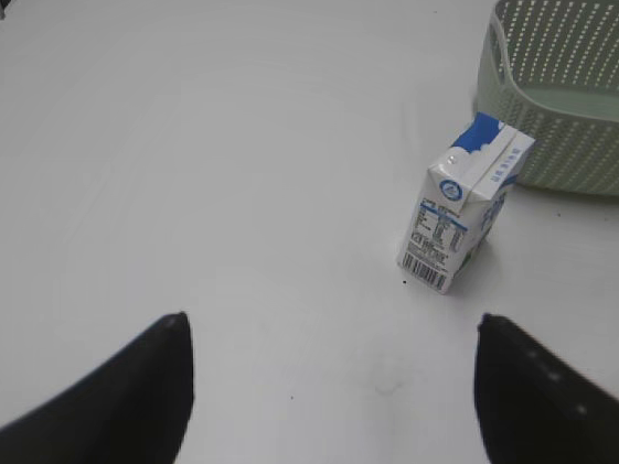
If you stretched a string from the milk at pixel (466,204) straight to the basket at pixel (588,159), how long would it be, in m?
About 0.144 meters
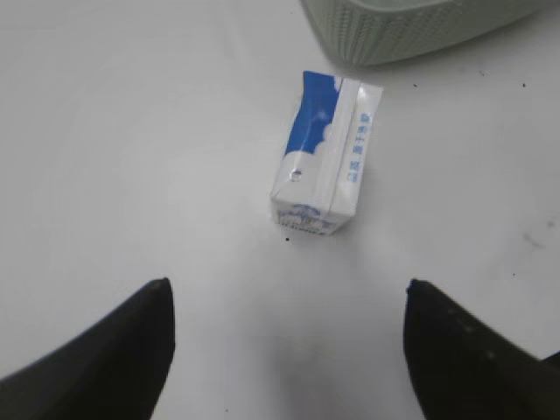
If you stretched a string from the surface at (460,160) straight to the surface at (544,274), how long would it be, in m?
About 0.097 meters
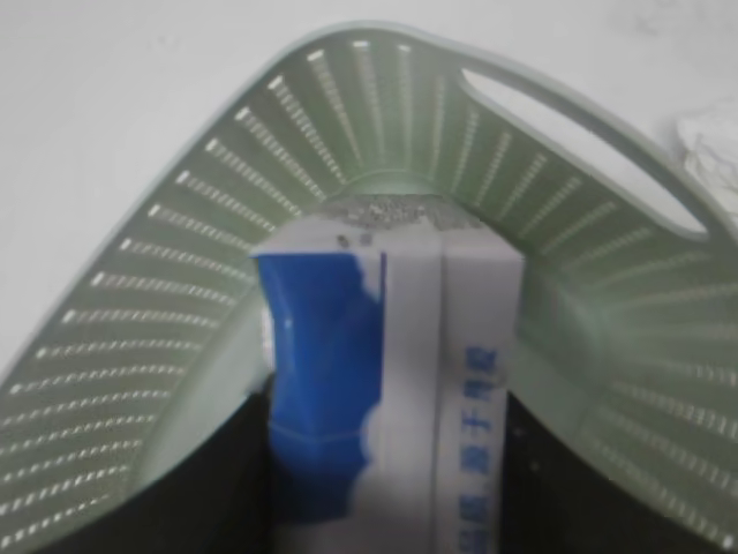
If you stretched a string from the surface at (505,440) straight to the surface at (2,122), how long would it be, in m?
About 0.258 meters
